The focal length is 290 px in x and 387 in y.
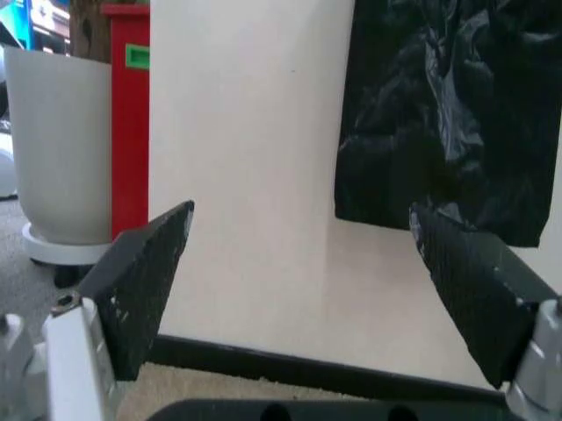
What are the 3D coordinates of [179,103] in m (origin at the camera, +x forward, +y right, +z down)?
(0.550, -0.198, -0.156)

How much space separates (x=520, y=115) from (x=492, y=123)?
1.51 inches

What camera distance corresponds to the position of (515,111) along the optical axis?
442mm

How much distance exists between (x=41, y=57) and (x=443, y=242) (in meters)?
0.930

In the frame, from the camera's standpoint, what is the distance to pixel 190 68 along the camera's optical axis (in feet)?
1.767

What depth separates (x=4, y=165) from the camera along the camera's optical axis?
4.497 feet

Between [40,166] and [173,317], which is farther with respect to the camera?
[40,166]

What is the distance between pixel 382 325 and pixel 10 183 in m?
1.764

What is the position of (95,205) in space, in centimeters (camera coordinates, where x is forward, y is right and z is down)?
(81.1, -53.8, -1.2)

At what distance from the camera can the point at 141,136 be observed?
0.699m

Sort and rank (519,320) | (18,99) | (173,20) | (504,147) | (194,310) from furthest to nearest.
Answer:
(18,99), (194,310), (173,20), (504,147), (519,320)

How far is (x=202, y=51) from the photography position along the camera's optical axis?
533 mm

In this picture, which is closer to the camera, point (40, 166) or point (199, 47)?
point (199, 47)

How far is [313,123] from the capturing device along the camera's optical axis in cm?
54.2

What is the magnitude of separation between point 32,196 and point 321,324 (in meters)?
0.831

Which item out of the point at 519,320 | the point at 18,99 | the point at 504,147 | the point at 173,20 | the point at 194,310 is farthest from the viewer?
the point at 18,99

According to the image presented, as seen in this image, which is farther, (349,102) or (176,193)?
(176,193)

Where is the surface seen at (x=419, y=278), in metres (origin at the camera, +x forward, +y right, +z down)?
(0.577, 0.279, 0.103)

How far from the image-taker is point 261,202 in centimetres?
57.1

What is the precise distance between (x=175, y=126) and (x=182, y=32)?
132 millimetres

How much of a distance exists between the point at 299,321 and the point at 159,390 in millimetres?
304

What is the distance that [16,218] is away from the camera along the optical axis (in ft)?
3.966

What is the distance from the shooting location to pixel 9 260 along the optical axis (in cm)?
91.8
